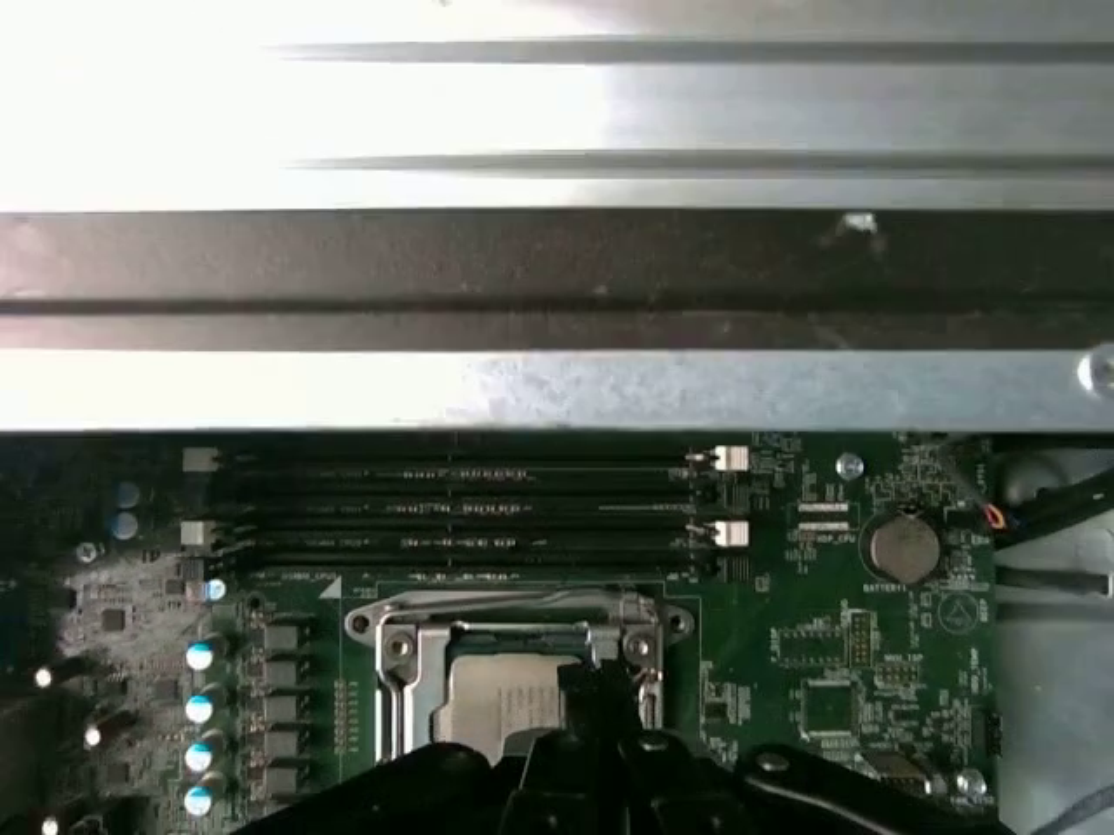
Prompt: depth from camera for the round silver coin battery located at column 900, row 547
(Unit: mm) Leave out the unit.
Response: 200

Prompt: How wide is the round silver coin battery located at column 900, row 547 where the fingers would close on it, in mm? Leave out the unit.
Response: 21

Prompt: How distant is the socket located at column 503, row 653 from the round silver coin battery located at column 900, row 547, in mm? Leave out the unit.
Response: 119

